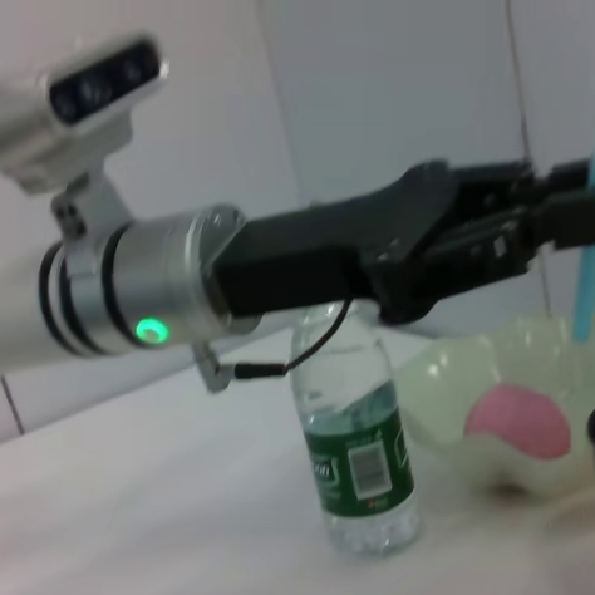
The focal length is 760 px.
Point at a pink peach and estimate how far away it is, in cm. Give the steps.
Pixel: (520, 423)
Opposite edges: (476, 403), (570, 437)
Size in the image = sqrt((570 - 476)**2 + (437 - 403)**2) = 100 px
True size ~ 6.0 cm
Distance = focal length * true size / size in the image = 760 * 6.0 / 100 = 45.6 cm
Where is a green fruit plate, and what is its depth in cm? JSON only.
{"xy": [461, 370], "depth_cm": 59.7}
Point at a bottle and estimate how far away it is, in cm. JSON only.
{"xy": [357, 446], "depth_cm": 43.6}
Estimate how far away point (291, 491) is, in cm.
55.4
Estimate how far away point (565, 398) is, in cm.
57.4
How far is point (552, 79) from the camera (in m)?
0.555
